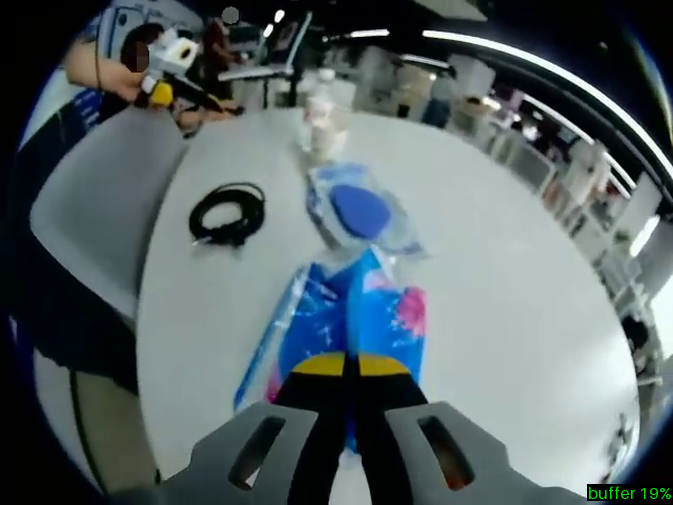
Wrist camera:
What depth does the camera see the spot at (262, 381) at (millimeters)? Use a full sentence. The spot at (262, 381) is at a depth of 132 millimeters.
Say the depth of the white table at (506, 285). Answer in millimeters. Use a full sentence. The white table at (506, 285) appears at a camera distance of 283 millimeters.
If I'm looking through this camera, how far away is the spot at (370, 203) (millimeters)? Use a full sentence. The camera depth at the spot at (370, 203) is 310 millimeters.
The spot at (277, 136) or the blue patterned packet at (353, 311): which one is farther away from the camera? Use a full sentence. In this photo, of the spot at (277, 136) and the blue patterned packet at (353, 311), the more distant one is the spot at (277, 136).
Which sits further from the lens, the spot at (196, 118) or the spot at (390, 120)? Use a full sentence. Of the two, the spot at (390, 120) and the spot at (196, 118), the farther is the spot at (390, 120).
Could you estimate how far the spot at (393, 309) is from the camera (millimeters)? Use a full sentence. From where the picture was taken, the spot at (393, 309) is about 139 millimeters away.
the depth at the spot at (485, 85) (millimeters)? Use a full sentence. The camera depth at the spot at (485, 85) is 3036 millimeters.
